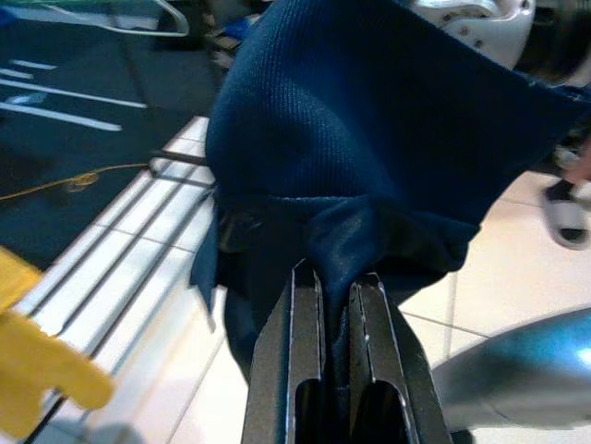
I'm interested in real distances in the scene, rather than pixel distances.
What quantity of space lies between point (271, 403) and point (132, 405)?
0.968 meters

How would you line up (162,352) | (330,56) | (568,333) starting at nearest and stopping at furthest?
(330,56) < (568,333) < (162,352)

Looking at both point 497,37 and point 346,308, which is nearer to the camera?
point 346,308

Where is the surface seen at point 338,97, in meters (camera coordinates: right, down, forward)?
(0.011, -0.034, 0.104)

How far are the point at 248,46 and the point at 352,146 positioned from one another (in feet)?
0.127

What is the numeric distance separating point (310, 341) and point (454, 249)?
0.081 metres

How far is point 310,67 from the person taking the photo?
0.097 m

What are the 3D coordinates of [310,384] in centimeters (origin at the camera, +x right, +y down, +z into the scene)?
(0.2, 2.8, 6.4)

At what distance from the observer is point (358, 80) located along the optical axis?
10.6 centimetres

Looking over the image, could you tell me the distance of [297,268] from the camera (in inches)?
3.41

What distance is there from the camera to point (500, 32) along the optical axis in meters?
0.218

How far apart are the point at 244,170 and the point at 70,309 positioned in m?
1.109

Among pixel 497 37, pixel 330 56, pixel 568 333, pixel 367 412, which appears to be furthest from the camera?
pixel 568 333

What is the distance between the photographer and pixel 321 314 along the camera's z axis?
2.97 inches

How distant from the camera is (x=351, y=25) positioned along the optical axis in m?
0.097

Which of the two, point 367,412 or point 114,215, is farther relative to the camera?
point 114,215

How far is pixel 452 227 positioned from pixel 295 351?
0.082m

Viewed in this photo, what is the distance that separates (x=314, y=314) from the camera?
0.075 meters

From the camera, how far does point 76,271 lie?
3.578 feet

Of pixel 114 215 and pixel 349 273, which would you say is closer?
pixel 349 273

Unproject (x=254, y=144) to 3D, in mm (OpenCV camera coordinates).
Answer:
(-12, -21, 103)

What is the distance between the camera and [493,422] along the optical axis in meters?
0.399

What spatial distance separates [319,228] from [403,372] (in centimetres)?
3.9
